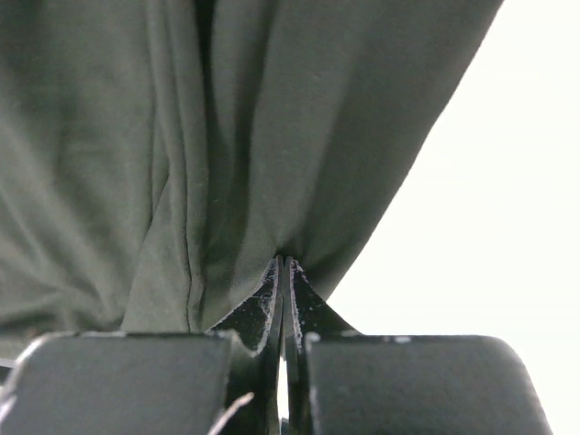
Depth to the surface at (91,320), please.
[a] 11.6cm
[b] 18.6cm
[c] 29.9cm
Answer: b
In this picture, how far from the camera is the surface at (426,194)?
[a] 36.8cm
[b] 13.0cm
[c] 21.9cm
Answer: b
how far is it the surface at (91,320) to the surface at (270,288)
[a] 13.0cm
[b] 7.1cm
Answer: a
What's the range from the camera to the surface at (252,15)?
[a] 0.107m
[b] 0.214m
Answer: a
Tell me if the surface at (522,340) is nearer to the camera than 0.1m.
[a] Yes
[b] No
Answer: b
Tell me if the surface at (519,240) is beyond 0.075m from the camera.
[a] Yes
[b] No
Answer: a
